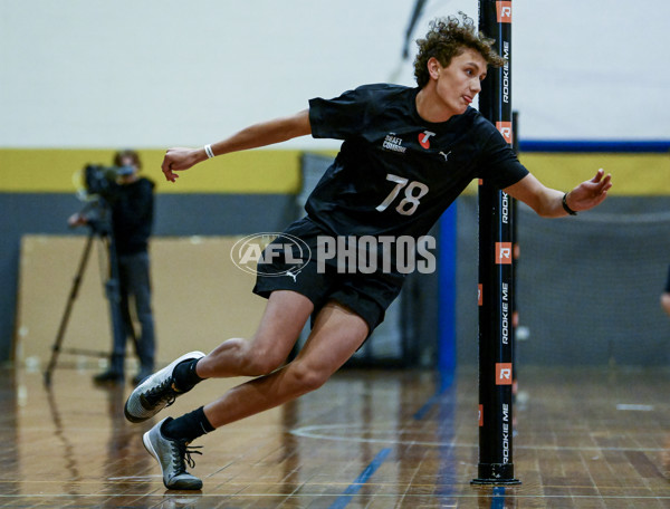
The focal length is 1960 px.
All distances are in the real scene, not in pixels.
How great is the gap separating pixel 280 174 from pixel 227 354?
49.0 feet

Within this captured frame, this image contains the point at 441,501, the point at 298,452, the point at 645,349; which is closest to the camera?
the point at 441,501

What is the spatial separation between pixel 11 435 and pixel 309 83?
11408mm

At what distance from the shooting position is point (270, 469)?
8.34 metres

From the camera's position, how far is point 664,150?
18.3m

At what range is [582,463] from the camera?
8.73m

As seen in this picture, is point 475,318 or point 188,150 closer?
point 188,150

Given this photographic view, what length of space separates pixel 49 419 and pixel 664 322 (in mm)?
10497

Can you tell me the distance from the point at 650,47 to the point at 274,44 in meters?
4.10

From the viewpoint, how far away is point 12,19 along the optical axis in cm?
2191

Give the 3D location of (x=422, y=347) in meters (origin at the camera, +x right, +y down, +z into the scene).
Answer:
(0.96, 1.02, 21.45)

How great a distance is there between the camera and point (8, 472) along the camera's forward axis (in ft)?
26.8

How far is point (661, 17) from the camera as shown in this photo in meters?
20.7

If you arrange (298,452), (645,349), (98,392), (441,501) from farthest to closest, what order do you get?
(645,349), (98,392), (298,452), (441,501)

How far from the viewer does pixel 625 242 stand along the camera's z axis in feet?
70.9

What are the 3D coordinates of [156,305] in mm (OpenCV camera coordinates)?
(-1931, 551, 21297)

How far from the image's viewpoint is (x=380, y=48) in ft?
70.1

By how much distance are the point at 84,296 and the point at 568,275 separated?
5312 mm

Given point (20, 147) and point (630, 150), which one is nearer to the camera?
point (630, 150)

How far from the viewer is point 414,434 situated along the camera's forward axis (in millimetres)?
10711

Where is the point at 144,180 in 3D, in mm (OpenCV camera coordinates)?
(-1663, -649, 17156)

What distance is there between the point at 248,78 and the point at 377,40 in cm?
152
